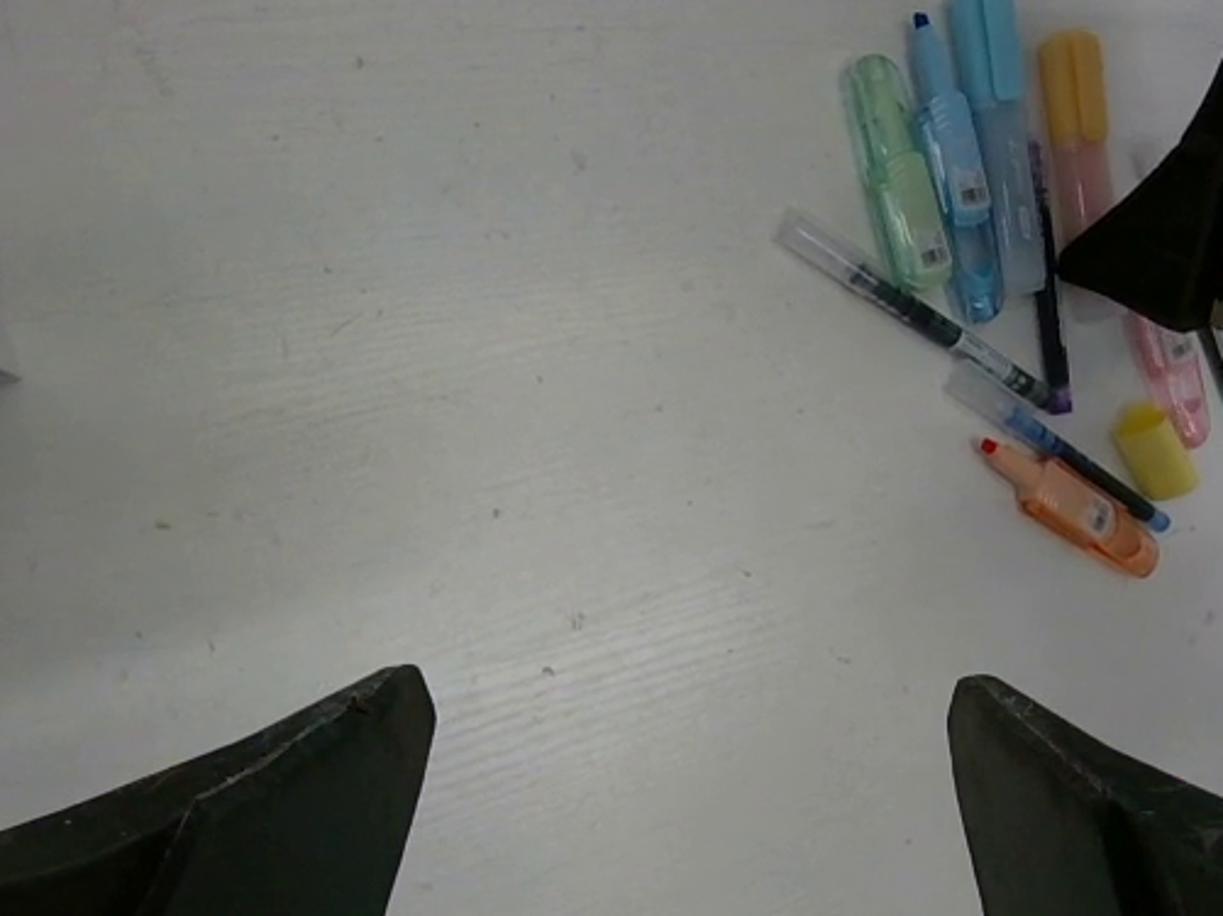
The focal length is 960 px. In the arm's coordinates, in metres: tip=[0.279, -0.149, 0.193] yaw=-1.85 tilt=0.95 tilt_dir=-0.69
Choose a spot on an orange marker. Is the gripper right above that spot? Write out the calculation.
Orange marker: at (1070, 506)
Where the gripper would land: (437, 618)
Error right in the picture ≈ 0.262 m
Error up in the picture ≈ 0.041 m
Picture right, in the arm's axes = (cos(yaw), sin(yaw)) = (cos(-1.85), sin(-1.85)) = (-0.276, -0.961)
Picture up, in the arm's axes = (-sin(yaw), cos(yaw)) = (0.961, -0.276)
Move = error right × picture right + error up × picture up = 0.262 × (-0.276, -0.961) + 0.041 × (0.961, -0.276) = (-0.033, -0.263) m
New position = tip + move = (0.279, -0.149) + (-0.033, -0.263) = (0.246, -0.412) m
Distance to move = √((-0.033)² + (-0.263)²) = 0.265 m
Lined up (within 0.02 m)? 0.265 ≥ 0.02, so no
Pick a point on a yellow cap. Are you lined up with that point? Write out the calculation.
Yellow cap: at (1163, 470)
Where the gripper would land: (437, 618)
Error right in the picture ≈ 0.316 m
Error up in the picture ≈ 0.058 m
Picture right, in the arm's axes = (cos(yaw), sin(yaw)) = (cos(-1.85), sin(-1.85)) = (-0.276, -0.961)
Picture up, in the arm's axes = (-sin(yaw), cos(yaw)) = (0.961, -0.276)
Move = error right × picture right + error up × picture up = 0.316 × (-0.276, -0.961) + 0.058 × (0.961, -0.276) = (-0.031, -0.320) m
New position = tip + move = (0.279, -0.149) + (-0.031, -0.320) = (0.248, -0.469) m
Distance to move = √((-0.031)² + (-0.320)²) = 0.321 m
Lined up (within 0.02 m)? 0.321 ≥ 0.02, so no
